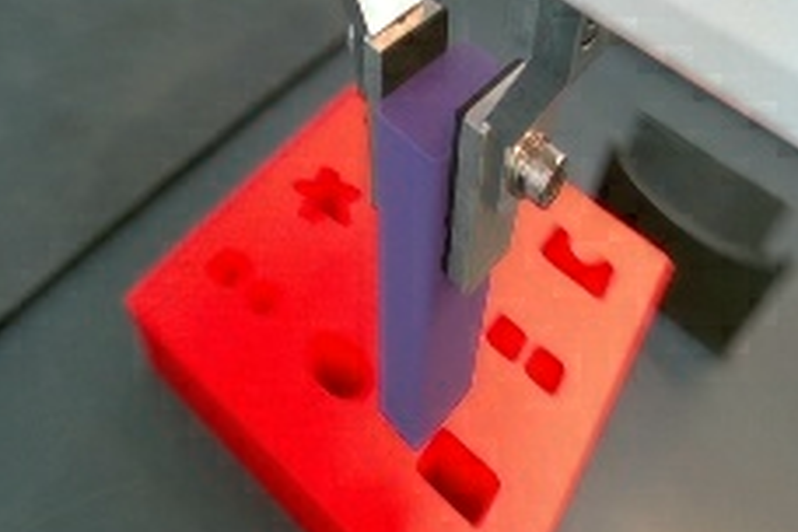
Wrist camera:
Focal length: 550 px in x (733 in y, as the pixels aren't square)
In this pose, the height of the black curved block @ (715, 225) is 0.063 m.
